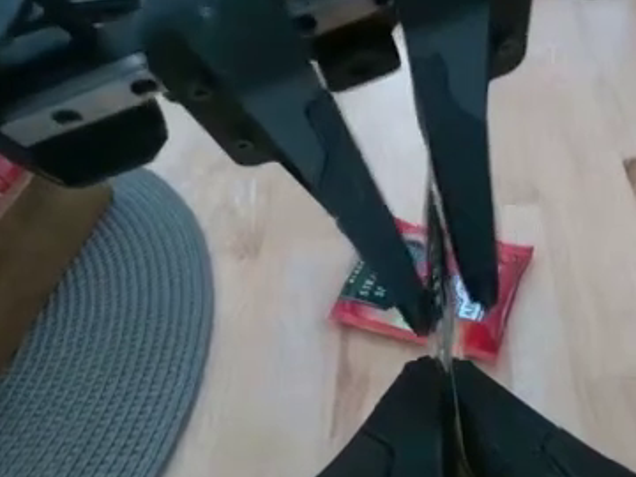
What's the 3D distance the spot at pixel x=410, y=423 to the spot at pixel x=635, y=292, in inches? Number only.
8
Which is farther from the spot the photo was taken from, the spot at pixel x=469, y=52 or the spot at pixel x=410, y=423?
spot at pixel x=469, y=52
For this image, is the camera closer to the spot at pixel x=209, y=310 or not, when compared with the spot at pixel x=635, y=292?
no
